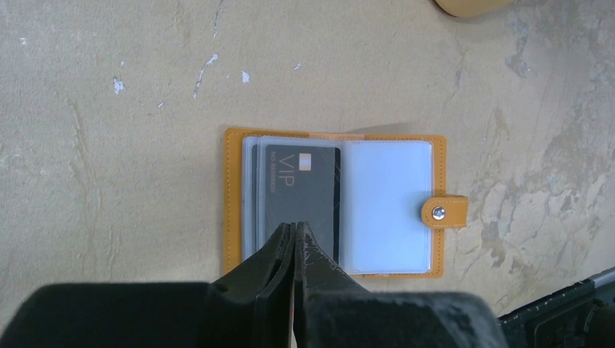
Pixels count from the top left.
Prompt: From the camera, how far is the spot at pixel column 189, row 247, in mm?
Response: The depth of the spot at pixel column 189, row 247 is 187 mm.

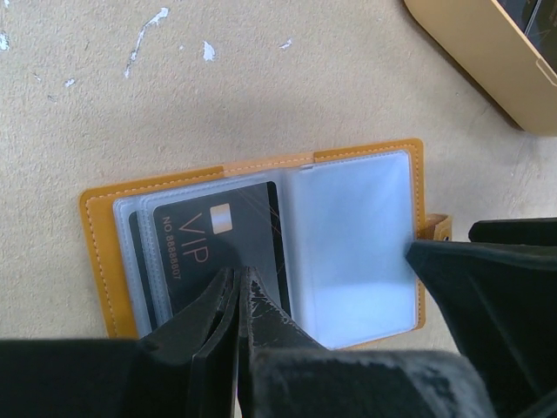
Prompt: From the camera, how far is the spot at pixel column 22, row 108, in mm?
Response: The depth of the spot at pixel column 22, row 108 is 120 mm.

